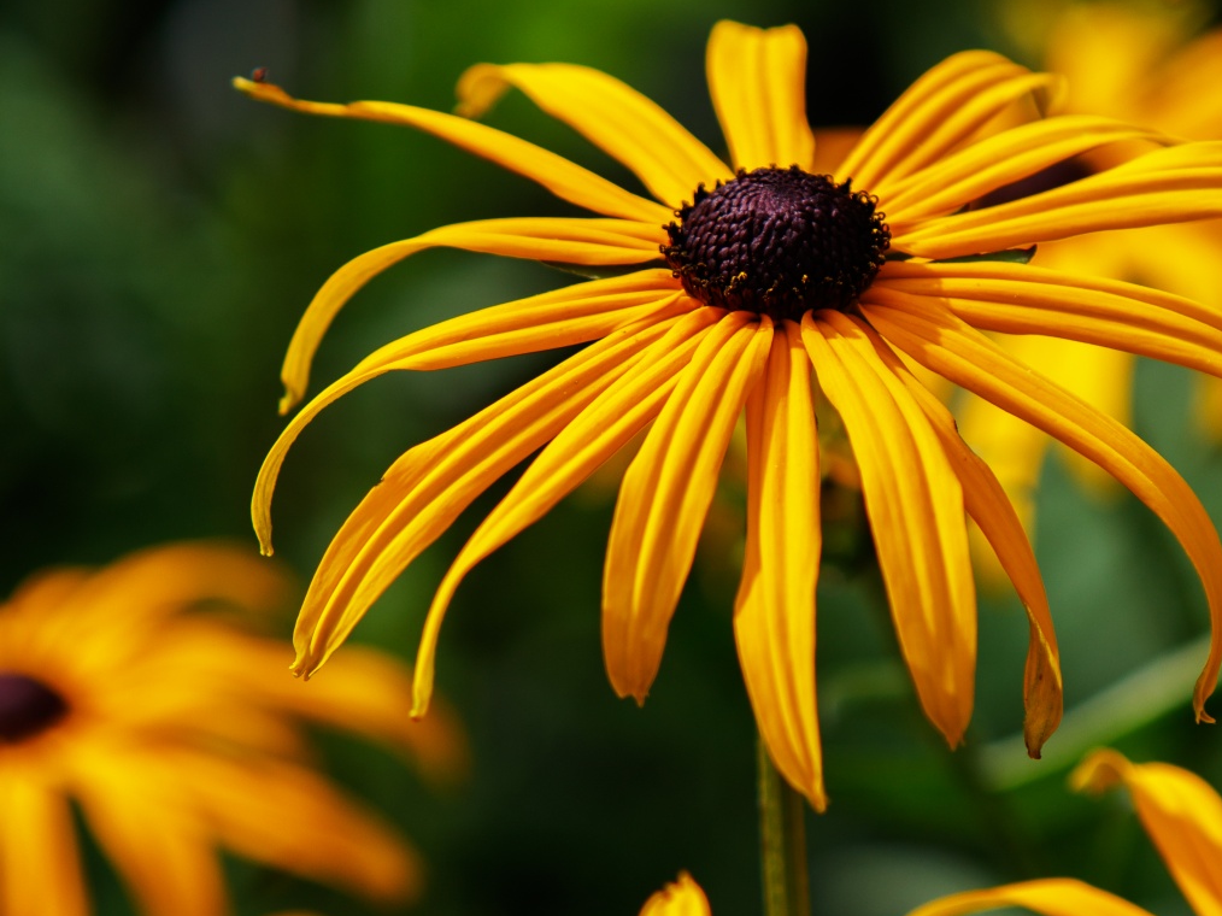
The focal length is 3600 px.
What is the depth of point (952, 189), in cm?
27.6
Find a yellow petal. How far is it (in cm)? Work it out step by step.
Location: (785, 564)
Endpoints: (780, 333), (812, 804)
Span in the image = sqrt((812 - 780)^2 + (804 - 333)^2) = 472 px
Actual span ≈ 3.3 cm
Distance from the camera = focal length * actual span / span in the image = 3600 * 3.3 / 472 = 25.2 cm
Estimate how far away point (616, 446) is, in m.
0.257
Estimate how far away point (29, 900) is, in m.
0.353
